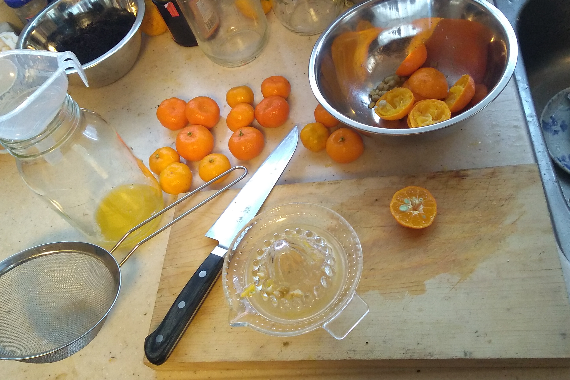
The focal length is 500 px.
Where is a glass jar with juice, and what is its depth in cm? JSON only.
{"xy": [89, 175], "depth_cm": 51.3}
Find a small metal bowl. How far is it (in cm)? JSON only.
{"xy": [393, 51], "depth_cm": 59.5}
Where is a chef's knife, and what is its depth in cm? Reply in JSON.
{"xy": [216, 256], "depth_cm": 47.8}
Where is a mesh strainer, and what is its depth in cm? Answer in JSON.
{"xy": [50, 297], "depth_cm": 50.0}
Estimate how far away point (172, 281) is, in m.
0.493
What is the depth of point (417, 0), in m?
0.562
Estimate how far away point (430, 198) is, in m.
0.469
